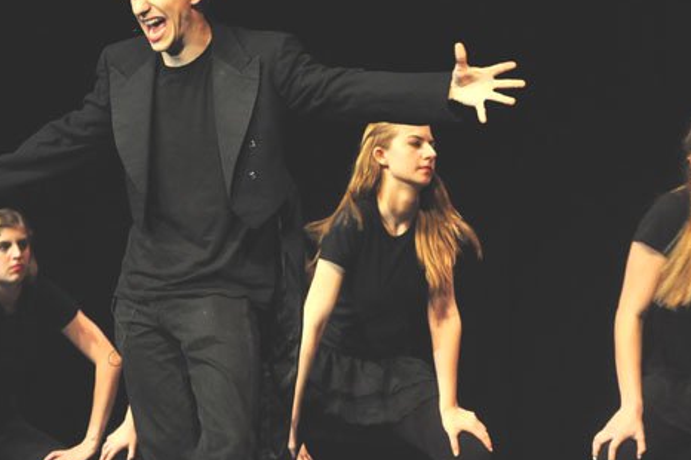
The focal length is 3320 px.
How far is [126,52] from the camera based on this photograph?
6916 millimetres

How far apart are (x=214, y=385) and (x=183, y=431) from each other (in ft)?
0.73

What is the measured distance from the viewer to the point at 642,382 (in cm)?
893

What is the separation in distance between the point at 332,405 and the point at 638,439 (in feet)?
3.40

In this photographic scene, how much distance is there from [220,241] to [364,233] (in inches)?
106

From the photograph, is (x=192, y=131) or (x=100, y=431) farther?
(x=100, y=431)

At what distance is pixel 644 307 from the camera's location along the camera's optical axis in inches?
345

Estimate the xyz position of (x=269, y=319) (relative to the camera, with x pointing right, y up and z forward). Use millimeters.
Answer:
(-156, -183, 6759)

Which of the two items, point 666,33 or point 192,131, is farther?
point 666,33

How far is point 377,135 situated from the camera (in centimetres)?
937

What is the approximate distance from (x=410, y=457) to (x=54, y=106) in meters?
1.65

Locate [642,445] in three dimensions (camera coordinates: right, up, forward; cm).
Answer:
(76, -55, 852)

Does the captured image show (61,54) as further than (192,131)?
Yes

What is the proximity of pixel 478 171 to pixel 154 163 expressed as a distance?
3.68m

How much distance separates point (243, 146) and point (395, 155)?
268 centimetres

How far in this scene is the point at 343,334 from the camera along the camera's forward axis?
941 centimetres

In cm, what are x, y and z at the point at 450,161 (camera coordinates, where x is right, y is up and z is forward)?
(33, 22, 1039)

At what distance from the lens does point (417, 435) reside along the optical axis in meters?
9.01

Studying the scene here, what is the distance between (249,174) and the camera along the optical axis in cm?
660

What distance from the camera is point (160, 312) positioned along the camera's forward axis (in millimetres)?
6677

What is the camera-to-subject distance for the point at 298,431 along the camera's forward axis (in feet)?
29.5
